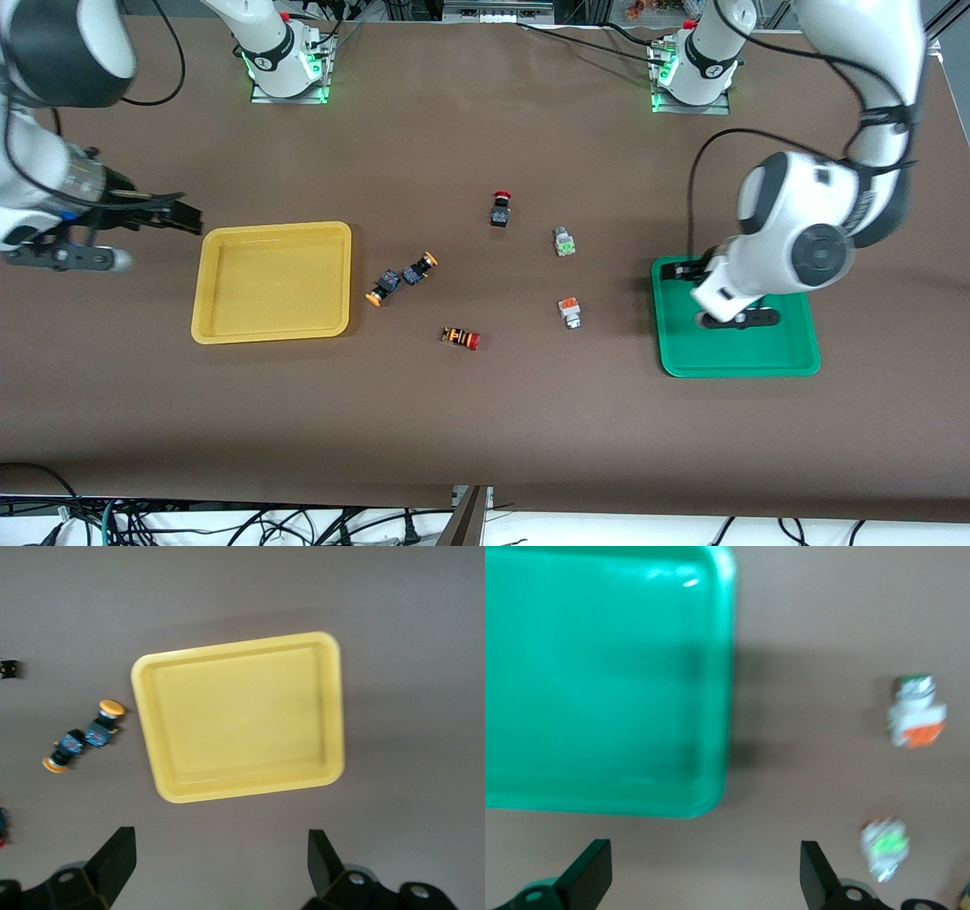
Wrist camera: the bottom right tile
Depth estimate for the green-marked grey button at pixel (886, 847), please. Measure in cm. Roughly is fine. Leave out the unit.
35

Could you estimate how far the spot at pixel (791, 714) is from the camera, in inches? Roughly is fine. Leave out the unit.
13

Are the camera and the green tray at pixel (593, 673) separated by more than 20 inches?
no

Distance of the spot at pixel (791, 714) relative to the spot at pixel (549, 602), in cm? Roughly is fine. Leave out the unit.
25

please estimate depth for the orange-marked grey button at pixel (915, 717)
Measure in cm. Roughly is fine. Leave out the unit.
30

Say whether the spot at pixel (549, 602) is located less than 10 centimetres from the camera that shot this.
no

